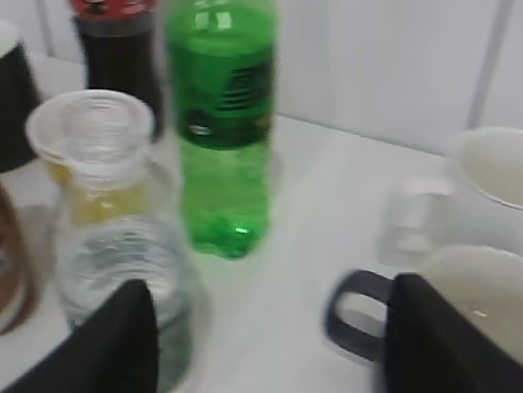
**left/right distance from the fingertips to the cestbon at (119, 244)
Use mm. A rough figure will do. Reply in plain English.**
The off-center distance of the cestbon at (119, 244) from the gripper centerline is 57 millimetres left.

**Along the gripper's forward direction, how far do the fingertips have left to the cestbon at (119, 244) in mm? A rough figure will do. Reply in plain English.**
Depth-wise, along the approach, the cestbon at (119, 244) lies in front of the fingers by 112 millimetres.

